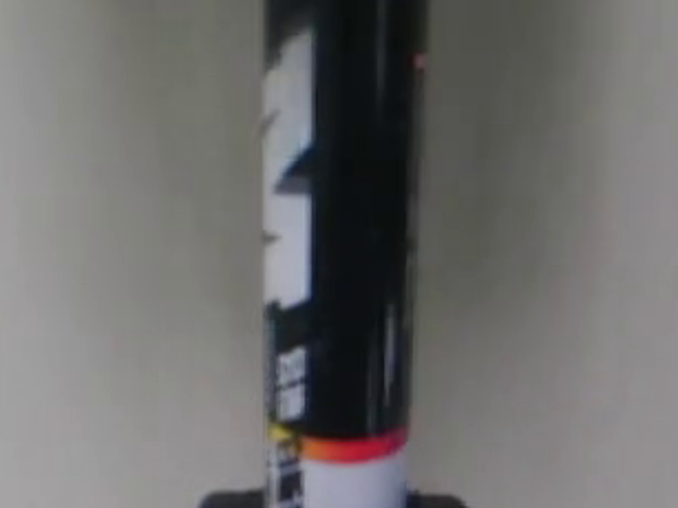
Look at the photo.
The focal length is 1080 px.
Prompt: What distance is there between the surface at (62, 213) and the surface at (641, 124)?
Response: Roughly 72 millimetres

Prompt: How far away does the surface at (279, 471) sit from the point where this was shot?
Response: Roughly 96 millimetres

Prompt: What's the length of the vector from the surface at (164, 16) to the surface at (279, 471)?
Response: Roughly 58 millimetres

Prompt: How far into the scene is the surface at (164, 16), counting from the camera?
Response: Roughly 127 millimetres

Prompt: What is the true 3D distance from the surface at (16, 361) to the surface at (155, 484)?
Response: Roughly 27 millimetres

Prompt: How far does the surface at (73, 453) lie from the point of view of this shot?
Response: Roughly 155 millimetres

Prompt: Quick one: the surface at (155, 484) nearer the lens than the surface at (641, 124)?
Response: No

